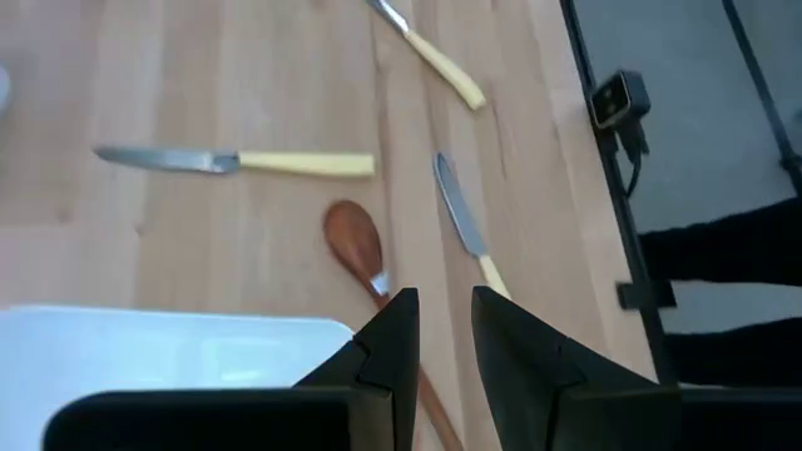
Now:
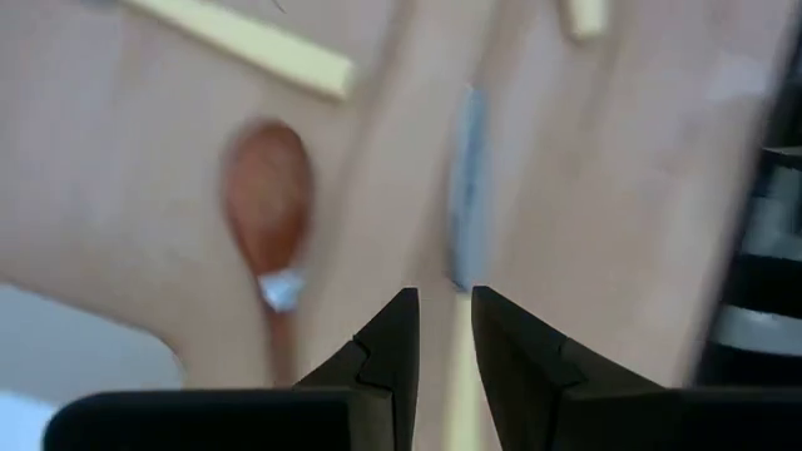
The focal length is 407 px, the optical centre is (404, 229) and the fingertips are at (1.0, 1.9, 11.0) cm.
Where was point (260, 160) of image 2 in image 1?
[342, 220]
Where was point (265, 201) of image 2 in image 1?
[355, 237]
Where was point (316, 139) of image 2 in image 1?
[365, 202]
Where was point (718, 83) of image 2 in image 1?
[558, 105]
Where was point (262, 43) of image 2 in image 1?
[322, 162]
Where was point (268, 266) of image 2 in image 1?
[370, 273]
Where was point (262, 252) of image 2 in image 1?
[364, 267]
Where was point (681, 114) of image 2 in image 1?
[547, 127]
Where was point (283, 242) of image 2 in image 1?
[375, 258]
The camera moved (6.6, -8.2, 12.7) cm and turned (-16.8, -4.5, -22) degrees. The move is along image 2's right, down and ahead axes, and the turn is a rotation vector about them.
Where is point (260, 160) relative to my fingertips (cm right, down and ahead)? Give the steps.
Same point in image 1: (342, 220)
Lens distortion: small
With the camera's turn undone = (342, 220) rotated by (16.8, 4.5, 22) degrees = (403, 82)
Disparity in x = 403 - 260 = 143 px
Pixels from centre = 403 - 404 = -1 px
Depth = (focal length · move right - pixels from centre · move ahead) / disparity = (407 · 6.6 - (-1) · 12.7) / 143 = (2686.2 - (-12.7)) / 143 = 2698.9 / 143 = 18.9 cm
Right of the camera = (x - centre x) · depth / focal length = (260 - 404) · 18.9 / 407 = -6.7 cm
Down from the camera = (y - centre y) · depth / focal length = (160 - 229) · 18.9 / 407 = -3.2 cm
Offset = (right, down, depth) - fingertips = (-6.7, -3.2, 18.9) - (1.0, 1.9, 11.0) = (-7.7, -5.1, 7.9) cm
Between the fingers? no
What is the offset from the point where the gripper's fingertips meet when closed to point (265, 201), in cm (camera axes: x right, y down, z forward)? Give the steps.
Same point in image 1: (355, 237)
Lens distortion: small
With the camera's turn undone = (355, 237) rotated by (16.8, 4.5, 22) degrees = (409, 104)
Disparity in x = 409 - 265 = 144 px
Pixels from centre = 409 - 404 = 5 px
Depth = (focal length · move right - pixels from centre · move ahead) / disparity = (407 · 6.6 - 5 · 12.7) / 144 = (2686.2 - 63.5) / 144 = 2622.7 / 144 = 18.2 cm
Right of the camera = (x - centre x) · depth / focal length = (265 - 404) · 18.2 / 407 = -6.2 cm
Down from the camera = (y - centre y) · depth / focal length = (201 - 229) · 18.2 / 407 = -1.3 cm
Offset = (right, down, depth) - fingertips = (-6.2, -1.3, 18.2) - (1.0, 1.9, 11.0) = (-7.2, -3.2, 7.2) cm
Between the fingers? no
